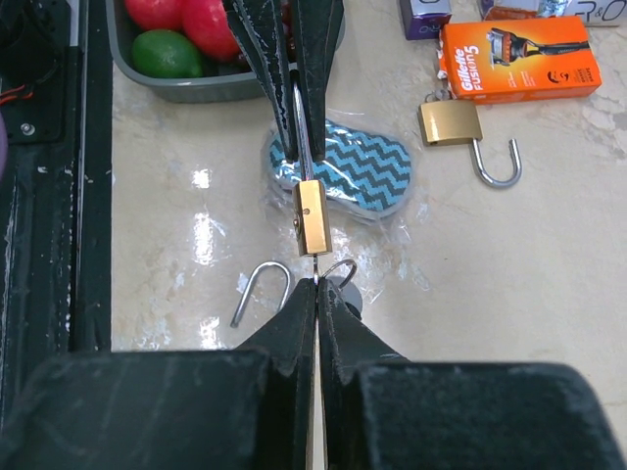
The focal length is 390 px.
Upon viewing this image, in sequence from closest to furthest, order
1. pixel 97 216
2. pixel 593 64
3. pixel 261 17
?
pixel 261 17 < pixel 97 216 < pixel 593 64

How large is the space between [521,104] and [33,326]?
23.69 inches

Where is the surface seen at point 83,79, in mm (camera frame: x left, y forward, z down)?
(291, 466, -198)

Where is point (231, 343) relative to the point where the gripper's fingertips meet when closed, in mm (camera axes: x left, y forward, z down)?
(90, 243, 86)

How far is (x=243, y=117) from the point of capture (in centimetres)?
45.5

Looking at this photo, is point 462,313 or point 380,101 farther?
point 380,101

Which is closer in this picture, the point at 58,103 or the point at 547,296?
the point at 547,296

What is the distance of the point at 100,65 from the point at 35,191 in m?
0.17

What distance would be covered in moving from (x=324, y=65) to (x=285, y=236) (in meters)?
0.29

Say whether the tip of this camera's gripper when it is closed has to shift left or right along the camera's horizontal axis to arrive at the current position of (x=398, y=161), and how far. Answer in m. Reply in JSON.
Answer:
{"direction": "right", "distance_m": 0.078}

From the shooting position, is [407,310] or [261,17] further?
[407,310]

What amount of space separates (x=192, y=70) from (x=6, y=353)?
1.137 ft

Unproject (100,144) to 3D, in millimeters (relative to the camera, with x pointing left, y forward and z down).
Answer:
(258, 446, -113)

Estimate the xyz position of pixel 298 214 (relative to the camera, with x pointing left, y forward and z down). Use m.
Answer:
(0.008, 0.139, -0.009)

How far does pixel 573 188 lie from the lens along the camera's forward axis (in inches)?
17.43

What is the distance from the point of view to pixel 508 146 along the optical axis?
454mm

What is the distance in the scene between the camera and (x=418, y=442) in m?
0.03

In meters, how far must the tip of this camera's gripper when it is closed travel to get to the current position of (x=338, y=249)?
0.27

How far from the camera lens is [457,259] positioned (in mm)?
419

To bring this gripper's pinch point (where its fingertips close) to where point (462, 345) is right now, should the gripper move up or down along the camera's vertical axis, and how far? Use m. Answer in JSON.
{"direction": "down", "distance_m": 0.090}

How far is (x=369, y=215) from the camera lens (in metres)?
0.38

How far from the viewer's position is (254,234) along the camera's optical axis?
421mm

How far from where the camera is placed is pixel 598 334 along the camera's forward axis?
40.3cm

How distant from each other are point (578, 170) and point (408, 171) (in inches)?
8.91

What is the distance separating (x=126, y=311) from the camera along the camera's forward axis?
0.40 meters

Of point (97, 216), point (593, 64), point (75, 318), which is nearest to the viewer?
point (75, 318)

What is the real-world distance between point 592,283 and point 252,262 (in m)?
0.37
